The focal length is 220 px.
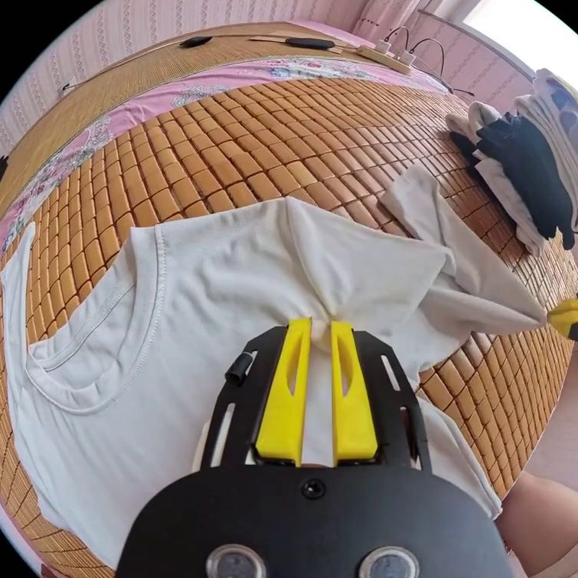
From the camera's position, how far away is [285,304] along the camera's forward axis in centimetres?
19.6

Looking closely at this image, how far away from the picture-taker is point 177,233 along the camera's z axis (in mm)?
195

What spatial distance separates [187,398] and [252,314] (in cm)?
9.8

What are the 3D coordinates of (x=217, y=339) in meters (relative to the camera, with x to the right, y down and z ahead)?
(-0.065, 0.043, 0.185)

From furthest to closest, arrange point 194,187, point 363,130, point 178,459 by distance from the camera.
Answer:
point 363,130 > point 194,187 > point 178,459

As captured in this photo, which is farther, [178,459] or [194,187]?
[194,187]

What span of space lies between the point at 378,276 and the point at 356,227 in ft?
0.186

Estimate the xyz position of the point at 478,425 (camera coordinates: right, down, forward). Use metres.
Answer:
(0.239, 0.169, 0.166)

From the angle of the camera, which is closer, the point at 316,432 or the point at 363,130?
the point at 316,432

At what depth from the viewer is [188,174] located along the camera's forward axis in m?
0.234

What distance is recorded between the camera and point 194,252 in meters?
0.200

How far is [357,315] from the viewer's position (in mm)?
195

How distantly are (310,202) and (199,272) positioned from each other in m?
0.137

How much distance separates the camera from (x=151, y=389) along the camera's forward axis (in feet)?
0.544

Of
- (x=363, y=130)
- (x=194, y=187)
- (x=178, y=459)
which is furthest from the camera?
(x=363, y=130)

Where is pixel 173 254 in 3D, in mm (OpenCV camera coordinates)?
(-111, -35, 194)

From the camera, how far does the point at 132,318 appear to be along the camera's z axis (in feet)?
0.590

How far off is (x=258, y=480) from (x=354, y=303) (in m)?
0.173

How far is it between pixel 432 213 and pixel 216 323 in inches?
11.63

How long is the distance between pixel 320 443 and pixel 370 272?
0.574 ft

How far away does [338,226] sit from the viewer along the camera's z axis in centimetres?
21.5

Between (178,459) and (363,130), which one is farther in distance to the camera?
(363,130)

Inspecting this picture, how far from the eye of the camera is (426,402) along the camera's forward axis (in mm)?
174
